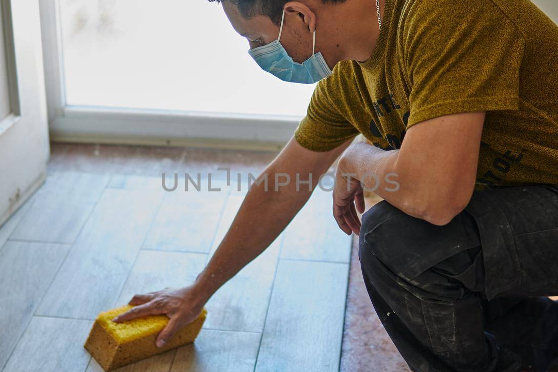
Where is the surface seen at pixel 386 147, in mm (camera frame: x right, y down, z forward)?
(211, -75, 1619)

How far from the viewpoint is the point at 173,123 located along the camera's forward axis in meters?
3.01

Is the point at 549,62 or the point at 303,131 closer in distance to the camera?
the point at 549,62

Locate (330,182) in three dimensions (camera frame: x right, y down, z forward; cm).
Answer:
(17, -1, 281)

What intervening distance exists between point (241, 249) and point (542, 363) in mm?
699

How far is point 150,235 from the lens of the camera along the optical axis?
8.02 ft

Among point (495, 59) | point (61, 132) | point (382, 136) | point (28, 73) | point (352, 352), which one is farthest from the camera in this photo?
point (61, 132)

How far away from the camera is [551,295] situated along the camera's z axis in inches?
60.5

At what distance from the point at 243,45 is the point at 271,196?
1.23 metres

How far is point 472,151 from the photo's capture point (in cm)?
129

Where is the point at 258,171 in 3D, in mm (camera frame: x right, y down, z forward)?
(-69, -52, 2853)

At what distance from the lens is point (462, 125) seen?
1.27m

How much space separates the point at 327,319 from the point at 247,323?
0.65 ft

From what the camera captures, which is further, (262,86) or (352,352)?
(262,86)

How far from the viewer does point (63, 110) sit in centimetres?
302

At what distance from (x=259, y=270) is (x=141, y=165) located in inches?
31.8

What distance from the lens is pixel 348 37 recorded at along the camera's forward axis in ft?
4.67

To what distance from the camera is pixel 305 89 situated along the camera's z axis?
2931 millimetres

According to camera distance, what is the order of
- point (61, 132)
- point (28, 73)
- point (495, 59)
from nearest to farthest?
point (495, 59) → point (28, 73) → point (61, 132)

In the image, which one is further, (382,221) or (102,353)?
(102,353)

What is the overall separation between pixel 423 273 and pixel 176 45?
1.72 m

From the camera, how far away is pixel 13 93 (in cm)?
248

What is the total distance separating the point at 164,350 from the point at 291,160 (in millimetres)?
541
